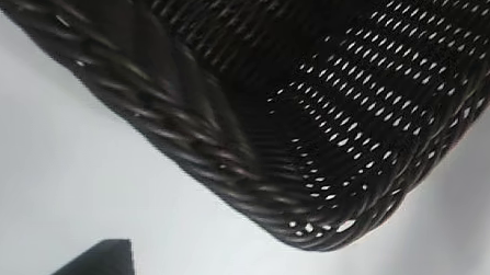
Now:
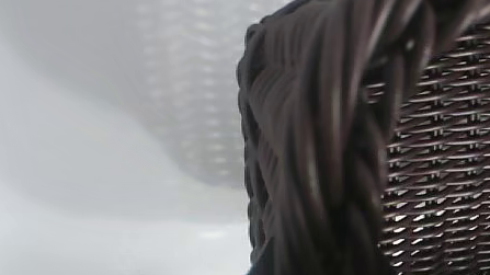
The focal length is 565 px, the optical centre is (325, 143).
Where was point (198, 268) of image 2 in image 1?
[69, 105]
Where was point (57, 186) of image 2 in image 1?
out of view
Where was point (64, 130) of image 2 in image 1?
out of view
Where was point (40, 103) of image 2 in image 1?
out of view
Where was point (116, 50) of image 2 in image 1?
out of view
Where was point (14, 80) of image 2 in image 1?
out of view
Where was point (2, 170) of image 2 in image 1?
out of view
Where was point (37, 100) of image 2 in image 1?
out of view
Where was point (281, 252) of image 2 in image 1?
on the gripper
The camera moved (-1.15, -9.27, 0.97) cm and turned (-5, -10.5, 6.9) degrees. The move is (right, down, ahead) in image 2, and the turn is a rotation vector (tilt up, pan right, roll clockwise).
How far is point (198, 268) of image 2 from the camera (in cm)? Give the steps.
Same point in image 1: (69, 105)
Lens distortion: small
Without the rotation = (69, 105) rotated by (5, 10.5, -6.9) degrees = (179, 82)
Disparity in y = 82 - 268 = -186 px
Pixels from centre = 82 - 143 = -61 px
Depth = (focal length * move down - pixels from centre * move ahead) / disparity = (565 * (-9.27) - (-61) * 0.97) / (-186) = (-5237.55 - (-59.17)) / (-186) = -5178.38 / (-186) = 27.8 cm
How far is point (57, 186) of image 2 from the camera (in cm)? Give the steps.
Same point in image 1: out of view, so can't triangulate
Estimated depth ~ 24.8 cm
